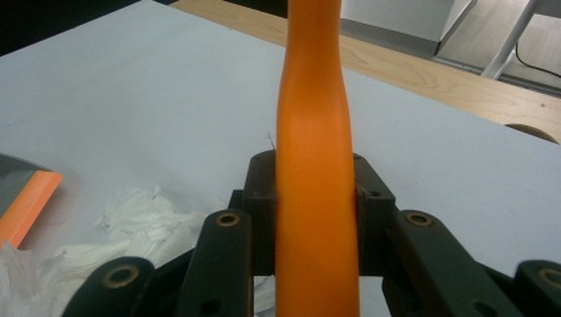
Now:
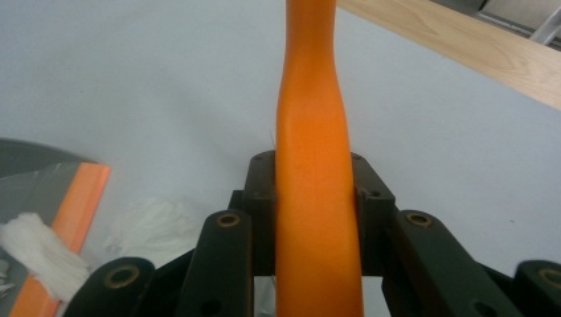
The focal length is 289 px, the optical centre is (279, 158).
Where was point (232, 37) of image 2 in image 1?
[203, 76]
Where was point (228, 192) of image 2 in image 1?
[198, 183]
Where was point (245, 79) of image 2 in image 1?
[213, 104]
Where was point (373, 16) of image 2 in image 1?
hidden
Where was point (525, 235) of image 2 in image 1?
[430, 193]
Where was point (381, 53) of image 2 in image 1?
hidden
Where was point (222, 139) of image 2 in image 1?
[195, 146]
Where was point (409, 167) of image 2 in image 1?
hidden
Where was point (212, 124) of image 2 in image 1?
[186, 137]
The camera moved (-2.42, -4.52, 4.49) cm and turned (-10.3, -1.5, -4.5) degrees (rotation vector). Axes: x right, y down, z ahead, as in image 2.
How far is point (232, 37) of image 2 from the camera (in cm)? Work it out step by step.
In image 1: (203, 76)
Lens distortion: small
Corrected for the turn = (203, 76) rotated by (10.3, 1.5, 4.5) degrees = (215, 11)
Parallax in y = 11 - 37 = -26 px
Pixels from centre = 11 - 158 = -147 px
Depth = (focal length · move down - pixels from centre · move ahead) / parallax = (289 · (-4.52) - (-147) · 4.49) / (-26) = (-1306.28 - (-660.03)) / (-26) = -646.25 / (-26) = 24.9 cm
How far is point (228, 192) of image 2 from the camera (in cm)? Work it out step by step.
In image 1: (198, 183)
Lens distortion: small
Corrected for the turn = (198, 183) rotated by (10.3, 1.5, 4.5) degrees = (206, 125)
Parallax in y = 125 - 192 = -67 px
Pixels from centre = 125 - 158 = -33 px
Depth = (focal length · move down - pixels from centre · move ahead) / parallax = (289 · (-4.52) - (-33) · 4.49) / (-67) = (-1306.28 - (-148.17)) / (-67) = -1158.11 / (-67) = 17.3 cm
